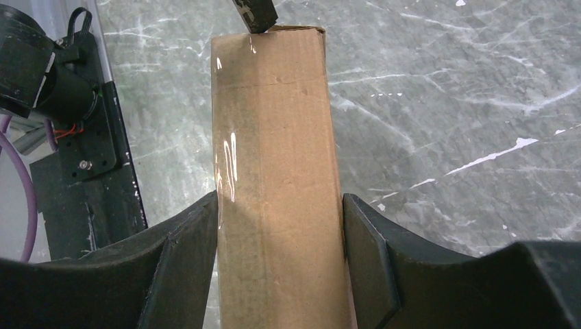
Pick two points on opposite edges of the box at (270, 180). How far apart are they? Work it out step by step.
Physical span: about 5.8 cm
Edges: (216, 184), (338, 176)
Span in the image = sqrt((338 - 216)^2 + (184 - 176)^2) = 122 px
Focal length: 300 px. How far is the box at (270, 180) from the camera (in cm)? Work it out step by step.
Distance from the camera = focal length * physical span / span in the image = 300 * 5.8 / 122 = 14.3 cm
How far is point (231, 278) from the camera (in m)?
0.132
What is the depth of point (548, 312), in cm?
3.4
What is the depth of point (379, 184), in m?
0.318
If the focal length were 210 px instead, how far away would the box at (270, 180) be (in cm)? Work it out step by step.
Distance from the camera = focal length * physical span / span in the image = 210 * 5.8 / 122 = 10.0 cm
